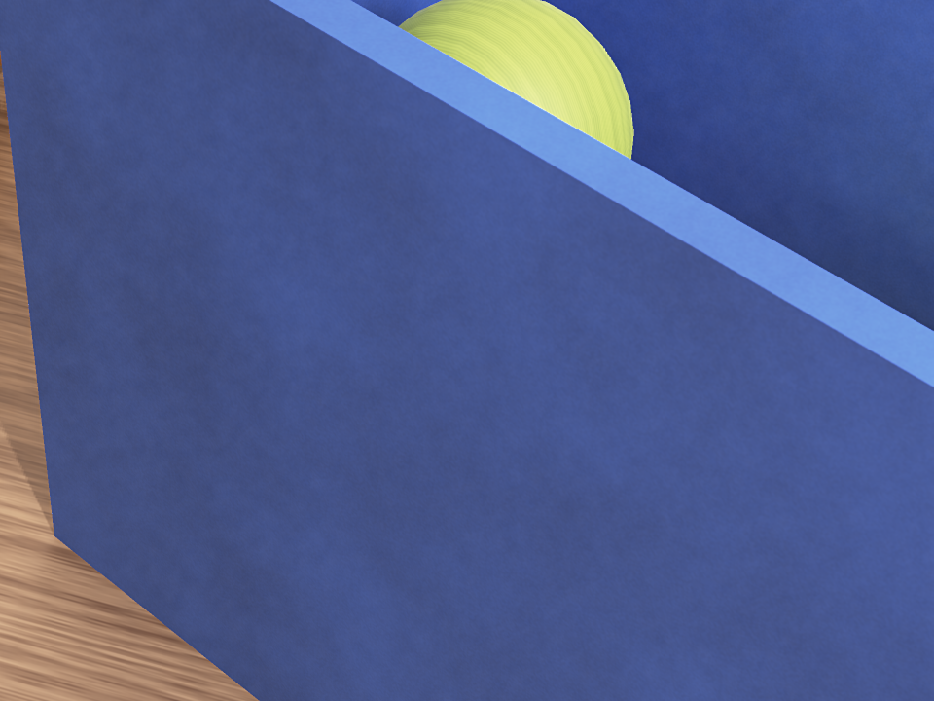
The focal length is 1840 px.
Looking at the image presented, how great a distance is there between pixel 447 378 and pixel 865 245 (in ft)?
0.68

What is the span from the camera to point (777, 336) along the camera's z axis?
29.3 cm

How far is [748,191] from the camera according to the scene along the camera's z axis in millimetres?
542

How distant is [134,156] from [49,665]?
16.5 cm

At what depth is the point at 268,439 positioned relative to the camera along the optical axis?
1.362 feet

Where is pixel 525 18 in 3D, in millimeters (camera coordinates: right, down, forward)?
(14, -79, 436)

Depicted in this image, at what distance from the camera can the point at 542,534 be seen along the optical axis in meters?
0.36

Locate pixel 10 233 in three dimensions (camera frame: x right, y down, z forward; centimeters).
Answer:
(-15.1, -3.9, 61.0)

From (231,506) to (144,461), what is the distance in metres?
0.03

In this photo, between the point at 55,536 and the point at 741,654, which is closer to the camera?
the point at 741,654

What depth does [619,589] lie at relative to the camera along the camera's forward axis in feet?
1.17

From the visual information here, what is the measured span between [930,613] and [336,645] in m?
0.18

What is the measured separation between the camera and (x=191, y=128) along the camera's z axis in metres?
0.37

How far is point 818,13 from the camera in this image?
493 millimetres

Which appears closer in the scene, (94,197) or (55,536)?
(94,197)

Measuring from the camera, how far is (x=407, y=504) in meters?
0.39

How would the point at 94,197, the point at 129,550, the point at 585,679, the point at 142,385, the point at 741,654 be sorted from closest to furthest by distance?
the point at 741,654
the point at 585,679
the point at 94,197
the point at 142,385
the point at 129,550

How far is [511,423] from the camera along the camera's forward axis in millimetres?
352

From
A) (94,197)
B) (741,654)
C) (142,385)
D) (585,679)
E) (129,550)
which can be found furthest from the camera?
(129,550)

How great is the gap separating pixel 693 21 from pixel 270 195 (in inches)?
7.81

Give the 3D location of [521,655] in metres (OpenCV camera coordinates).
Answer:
(0.012, 0.065, 0.391)

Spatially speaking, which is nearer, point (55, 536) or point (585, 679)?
point (585, 679)
